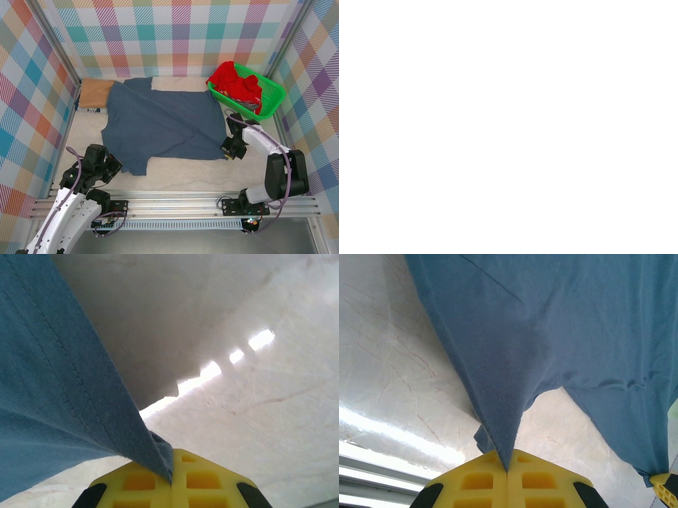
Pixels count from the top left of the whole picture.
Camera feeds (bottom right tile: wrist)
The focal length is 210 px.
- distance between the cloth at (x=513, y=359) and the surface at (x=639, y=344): 23 cm
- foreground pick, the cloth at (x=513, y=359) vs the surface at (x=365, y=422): The surface at (x=365, y=422)
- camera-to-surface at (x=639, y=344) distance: 32 cm
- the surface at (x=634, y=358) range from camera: 32 cm
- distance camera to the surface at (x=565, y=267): 22 cm
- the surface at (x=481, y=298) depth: 18 cm
